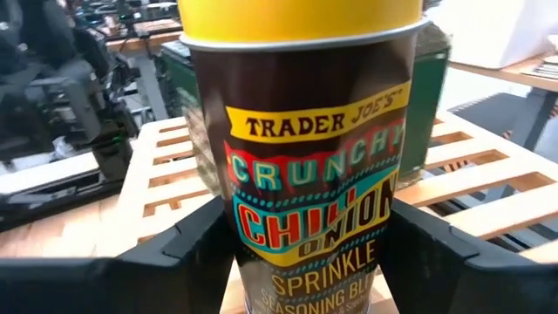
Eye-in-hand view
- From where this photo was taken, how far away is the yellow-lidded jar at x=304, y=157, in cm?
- around 6.2 cm
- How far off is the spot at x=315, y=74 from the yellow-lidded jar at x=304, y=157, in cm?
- around 1.8 cm
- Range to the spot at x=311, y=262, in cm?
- around 7.7 cm
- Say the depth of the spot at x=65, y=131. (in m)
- around 0.236 m
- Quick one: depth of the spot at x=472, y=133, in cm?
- around 19.5 cm
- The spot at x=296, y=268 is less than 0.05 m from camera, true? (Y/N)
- N
